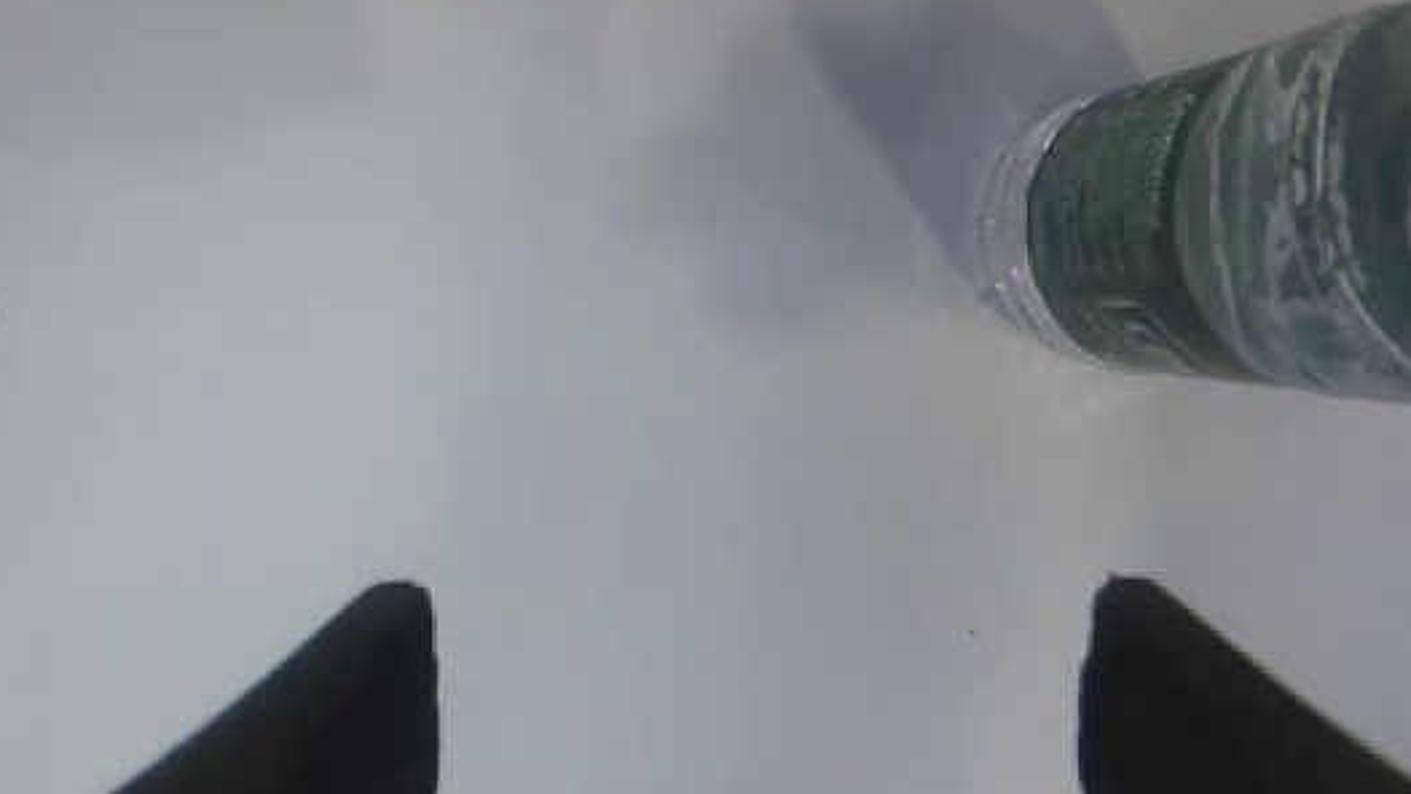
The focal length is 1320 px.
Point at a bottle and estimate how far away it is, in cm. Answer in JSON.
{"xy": [1326, 197], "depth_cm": 17.6}
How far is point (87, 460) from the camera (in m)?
0.242
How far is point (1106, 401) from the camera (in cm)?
28.6
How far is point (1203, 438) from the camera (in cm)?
29.2
